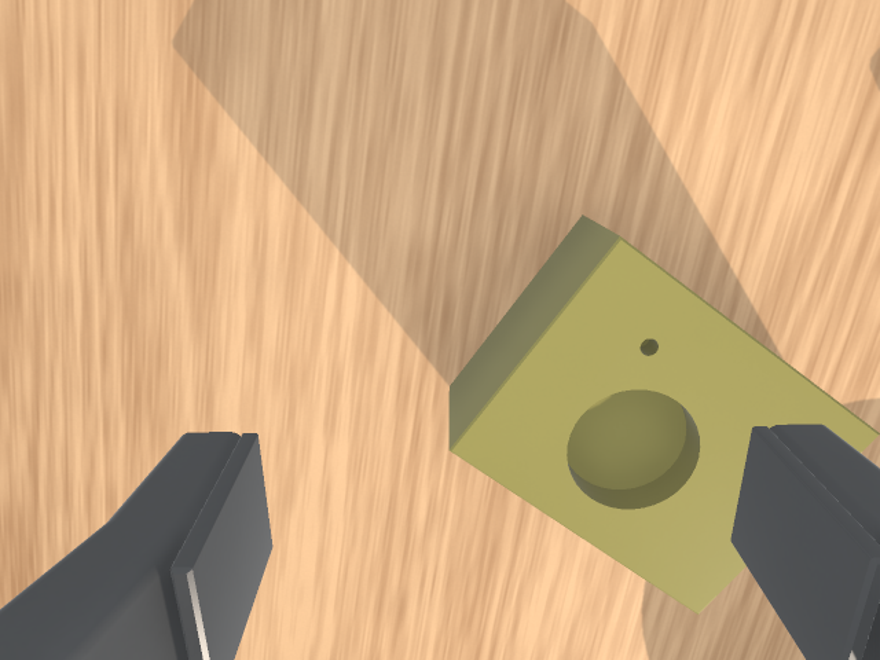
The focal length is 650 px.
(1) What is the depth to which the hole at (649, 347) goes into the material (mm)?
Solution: 7 mm.
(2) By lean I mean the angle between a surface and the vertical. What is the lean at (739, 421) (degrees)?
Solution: 90 degrees.
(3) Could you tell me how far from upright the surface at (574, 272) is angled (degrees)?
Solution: 0 degrees.
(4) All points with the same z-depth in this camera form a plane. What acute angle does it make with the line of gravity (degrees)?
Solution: 74 degrees.
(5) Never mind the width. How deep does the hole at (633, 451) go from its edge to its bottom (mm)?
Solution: 9 mm.
